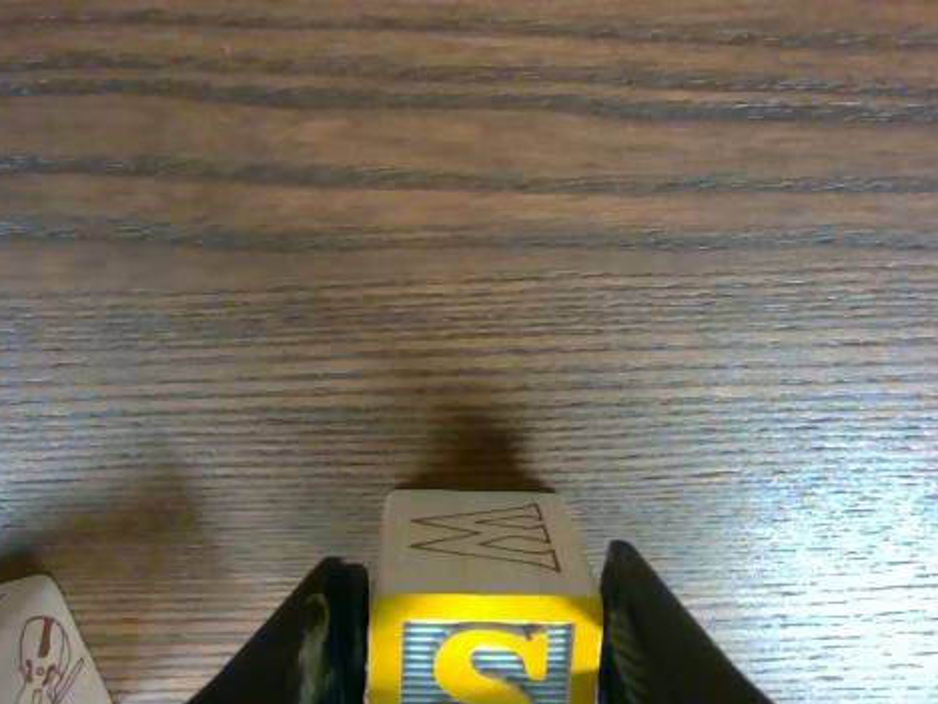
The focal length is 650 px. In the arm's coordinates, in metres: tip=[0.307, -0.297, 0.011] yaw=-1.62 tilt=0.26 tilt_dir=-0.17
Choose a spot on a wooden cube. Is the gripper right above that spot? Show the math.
Wooden cube: at (488, 602)
Going straight down, the gripper lands at: (453, 591)
Gap right in the picture ≈ 0.004 m
Gap up in the picture ≈ 0.009 m
Picture right, in the arm's axes = (cos(yaw), sin(yaw)) = (cos(-1.62), sin(-1.62)) = (-0.049, -0.999)
Picture up, in the arm's axes = (-sin(yaw), cos(yaw)) = (0.999, -0.049)
Move = gap right × picture right + gap up × picture up = 0.004 × (-0.049, -0.999) + 0.009 × (0.999, -0.049) = (0.009, -0.004) m
Target = tip + move = (0.307, -0.297) + (0.009, -0.004) = (0.316, -0.301) m
Length of the move = √(0.009² + (-0.004)²) = 0.010 m
Lined up (within 0.02 m)? 0.010 < 0.02, so yes
